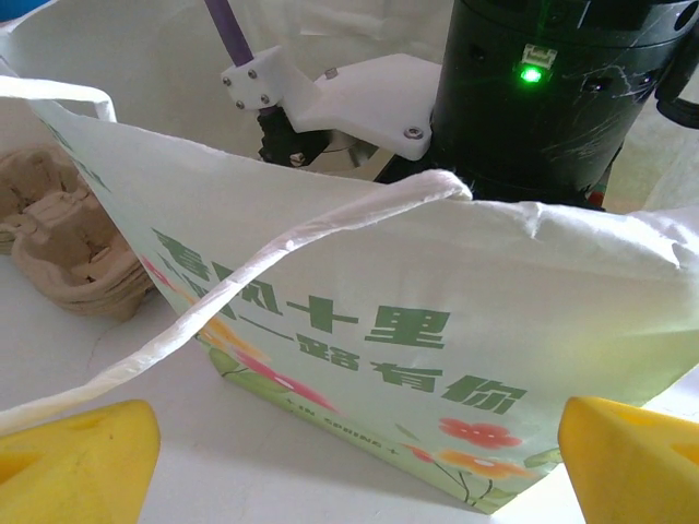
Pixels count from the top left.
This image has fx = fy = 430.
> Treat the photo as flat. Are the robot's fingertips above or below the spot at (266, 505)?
In the photo, the robot's fingertips are above the spot at (266, 505).
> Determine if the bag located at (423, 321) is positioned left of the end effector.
No
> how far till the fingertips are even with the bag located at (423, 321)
Close to 0.029 metres.
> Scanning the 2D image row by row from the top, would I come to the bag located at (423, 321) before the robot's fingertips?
Yes.
